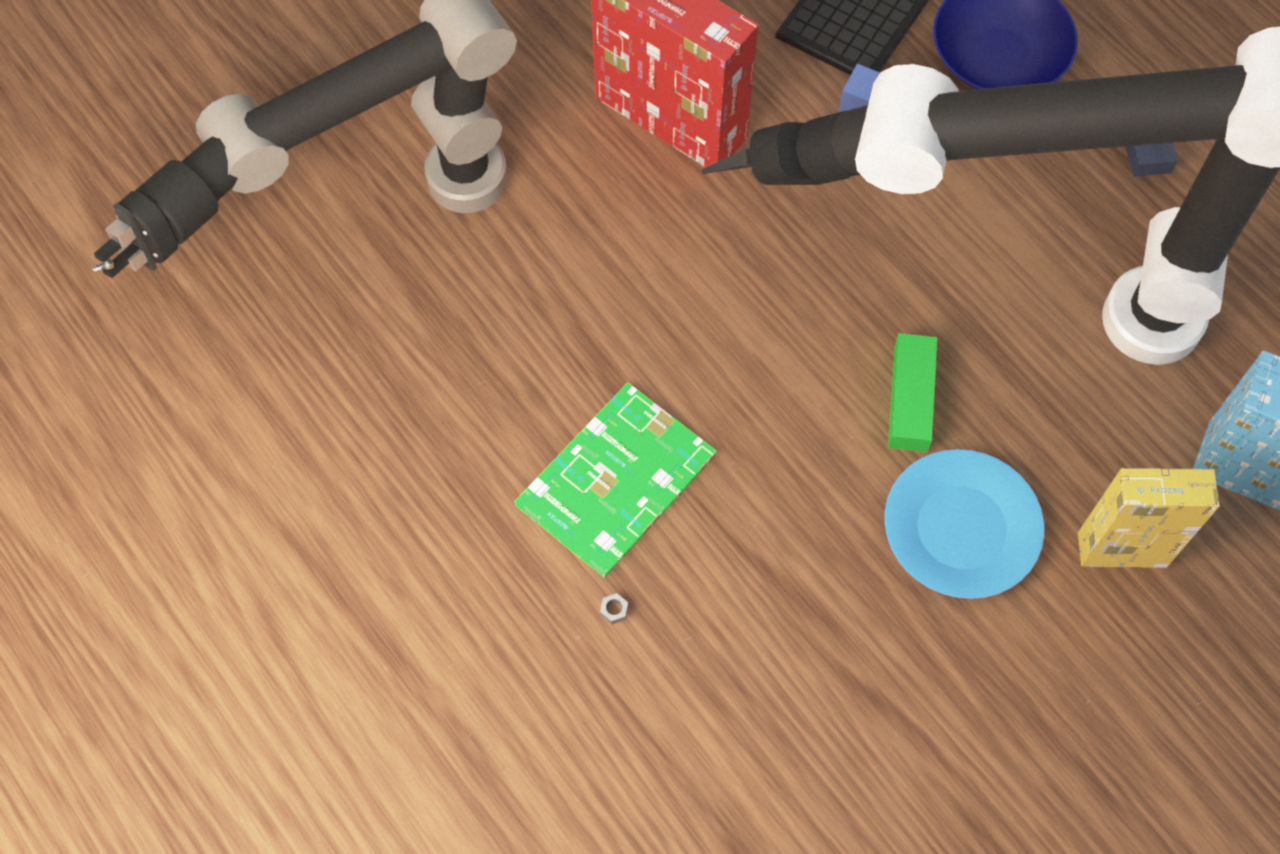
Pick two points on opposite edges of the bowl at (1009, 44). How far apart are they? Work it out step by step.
Real size ≈ 16.4 cm
Edges: (935, 44), (1077, 44)
Size in pixels = 1077 − 935 = 142 px
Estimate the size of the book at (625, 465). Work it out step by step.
Real size ≈ 18.1 cm
Edges: (559, 540), (671, 416)
Size in pixels = √((671 − 559)² + (540 − 416)²) = 167 px
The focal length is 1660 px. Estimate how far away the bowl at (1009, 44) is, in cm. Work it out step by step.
Distance from the camera = focal length × real size / size in pixels = 1660 × 16.4 / 142 = 191.7 cm
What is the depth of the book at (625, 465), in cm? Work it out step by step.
Distance from the camera = focal length × real size / size in pixels = 1660 × 18.1 / 167 = 179.9 cm
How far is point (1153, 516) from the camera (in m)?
1.578
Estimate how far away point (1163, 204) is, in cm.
188.9
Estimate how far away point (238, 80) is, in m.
1.961
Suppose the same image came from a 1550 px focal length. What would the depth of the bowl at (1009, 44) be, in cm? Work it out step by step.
Distance from the camera = focal length × real size / size in pixels = 1550 × 16.4 / 142 = 179.0 cm
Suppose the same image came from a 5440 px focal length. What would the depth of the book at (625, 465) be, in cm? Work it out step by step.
Distance from the camera = focal length × real size / size in pixels = 5440 × 18.1 / 167 = 589.6 cm
